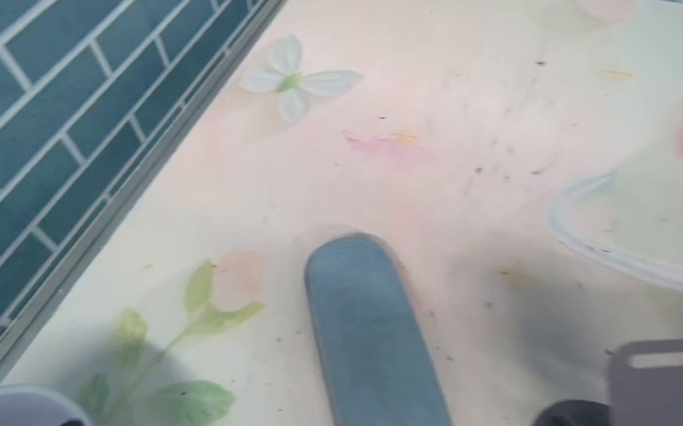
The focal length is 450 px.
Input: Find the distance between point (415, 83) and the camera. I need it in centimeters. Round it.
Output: 42 centimeters
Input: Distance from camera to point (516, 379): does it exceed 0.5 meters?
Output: no
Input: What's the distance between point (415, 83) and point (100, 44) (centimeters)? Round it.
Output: 28 centimeters
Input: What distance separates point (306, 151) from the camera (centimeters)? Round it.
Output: 39 centimeters
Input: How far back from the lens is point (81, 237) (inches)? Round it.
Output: 16 inches
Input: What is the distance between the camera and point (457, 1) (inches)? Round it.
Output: 19 inches
